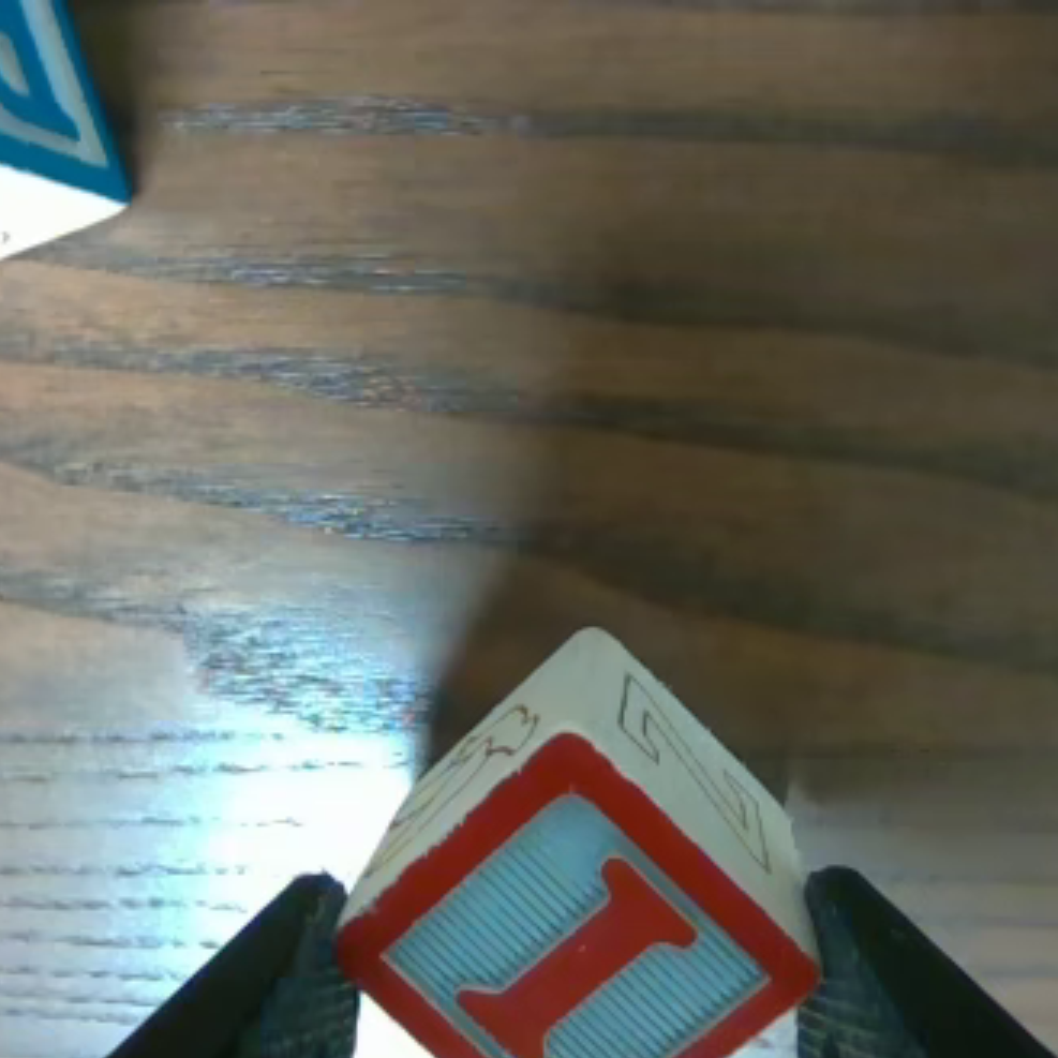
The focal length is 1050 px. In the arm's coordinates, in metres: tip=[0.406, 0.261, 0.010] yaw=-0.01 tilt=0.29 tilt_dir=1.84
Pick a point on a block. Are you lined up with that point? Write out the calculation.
Block: at (574, 918)
Spot straight below the gripper: (556, 957)
Gap right in the image: about 0.003 m
Gap up in the image: about 0.010 m
Image right, in the arm's axes = (cos(yaw), sin(yaw)) = (cos(-0.01), sin(-0.01)) = (1.000, -0.010)
Image up, in the arm's axes = (-sin(yaw), cos(yaw)) = (0.010, 1.000)
Move = gap right * image right + gap up * image up = 0.003 * (1.000, -0.010) + 0.010 * (0.010, 1.000) = (0.003, 0.010) m
Target = tip + move = (0.406, 0.261) + (0.003, 0.010) = (0.409, 0.271) m
Distance to move = sqrt(0.003^2 + 0.010^2) = 0.010 m
Lined up (within 0.02 m)? 0.010 < 0.02, so yes
